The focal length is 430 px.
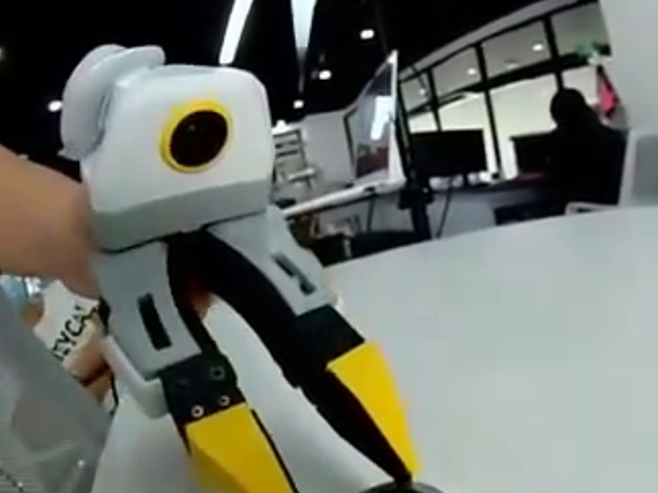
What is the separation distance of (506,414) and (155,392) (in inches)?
6.17

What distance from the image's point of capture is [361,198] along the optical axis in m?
0.719

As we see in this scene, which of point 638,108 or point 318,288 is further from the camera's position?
point 638,108

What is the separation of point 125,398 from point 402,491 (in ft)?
0.951

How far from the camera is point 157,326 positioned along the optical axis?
0.135 m

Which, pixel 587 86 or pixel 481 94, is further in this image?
pixel 481 94

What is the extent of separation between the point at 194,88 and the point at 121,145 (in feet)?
0.102

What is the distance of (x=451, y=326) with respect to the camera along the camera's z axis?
1.028 ft

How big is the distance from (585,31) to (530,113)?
0.879 m

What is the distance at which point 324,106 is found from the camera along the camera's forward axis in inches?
201.26

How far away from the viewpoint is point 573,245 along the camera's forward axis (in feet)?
1.734

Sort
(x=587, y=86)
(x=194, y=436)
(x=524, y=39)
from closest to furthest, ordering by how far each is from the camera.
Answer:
(x=194, y=436) → (x=587, y=86) → (x=524, y=39)

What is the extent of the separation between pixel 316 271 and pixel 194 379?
0.067 m

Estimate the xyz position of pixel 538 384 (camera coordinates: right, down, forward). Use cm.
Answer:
(11.2, 7.0, 20.2)

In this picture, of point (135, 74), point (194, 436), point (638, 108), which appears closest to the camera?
point (194, 436)

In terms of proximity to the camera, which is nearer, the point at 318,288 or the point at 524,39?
the point at 318,288

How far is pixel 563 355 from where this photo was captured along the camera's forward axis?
8.92 inches

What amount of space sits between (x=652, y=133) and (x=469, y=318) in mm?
1531

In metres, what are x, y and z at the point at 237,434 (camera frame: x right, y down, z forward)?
(-0.028, 0.051, 0.112)

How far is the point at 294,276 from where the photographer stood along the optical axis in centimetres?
16.6

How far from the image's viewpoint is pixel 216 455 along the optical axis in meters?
0.107

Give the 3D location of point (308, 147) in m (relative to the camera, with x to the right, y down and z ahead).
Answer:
(-0.260, -1.152, 4.916)

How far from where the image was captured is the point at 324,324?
5.85 inches
